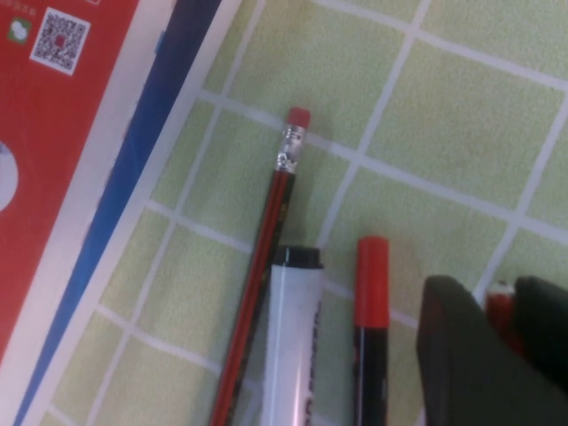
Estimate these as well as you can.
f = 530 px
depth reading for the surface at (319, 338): 16.8 cm
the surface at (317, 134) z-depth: 16.9 cm
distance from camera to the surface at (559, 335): 8.7 cm
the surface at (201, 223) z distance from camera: 17.8 cm
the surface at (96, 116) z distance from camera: 15.9 cm
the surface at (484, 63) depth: 15.8 cm
